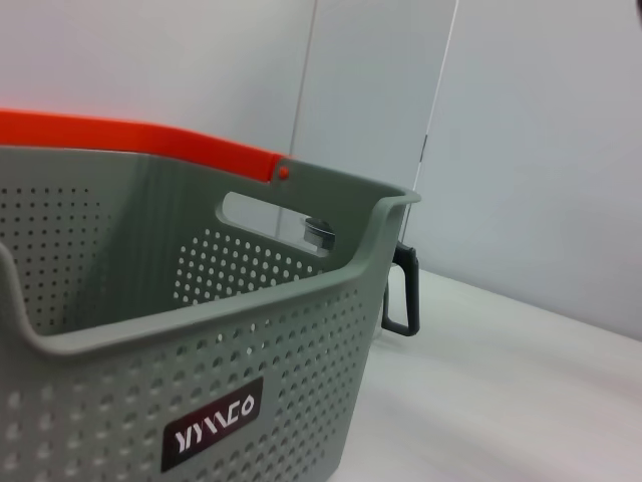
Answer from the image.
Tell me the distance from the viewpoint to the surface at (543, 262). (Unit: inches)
Maybe 35.9 inches.
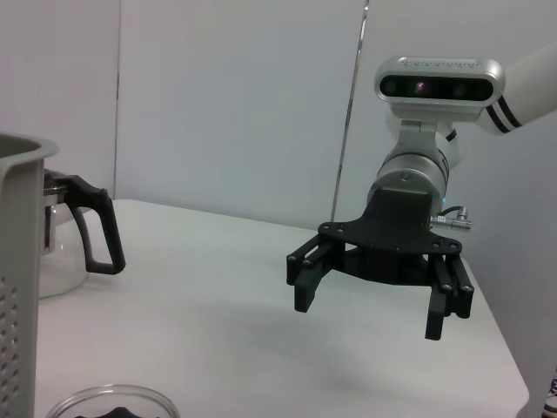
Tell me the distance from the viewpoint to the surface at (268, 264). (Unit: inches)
Maybe 28.0 inches.
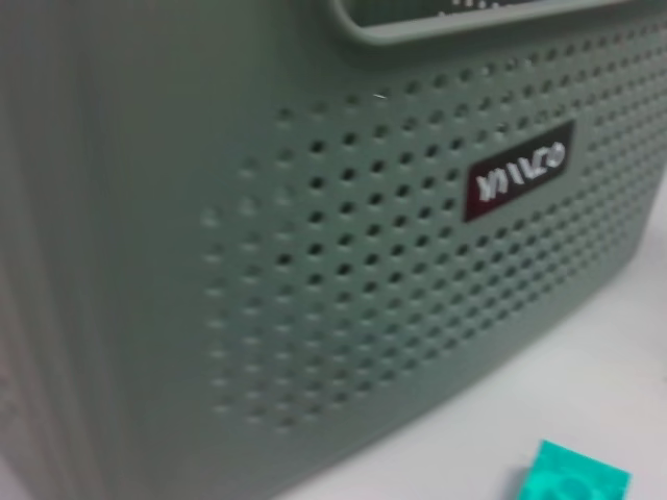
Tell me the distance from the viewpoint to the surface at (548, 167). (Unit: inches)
Maybe 9.1 inches.
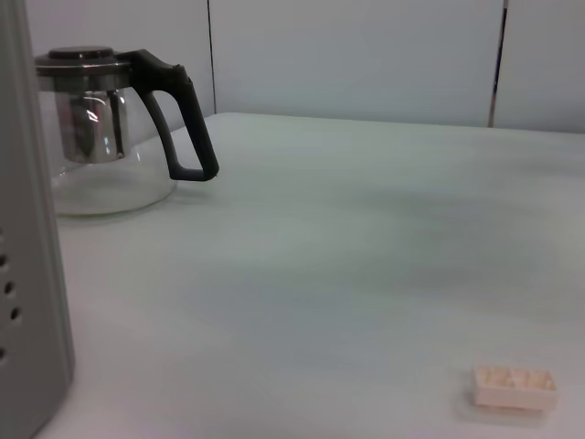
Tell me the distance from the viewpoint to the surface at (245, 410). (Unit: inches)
Maybe 9.3 inches.
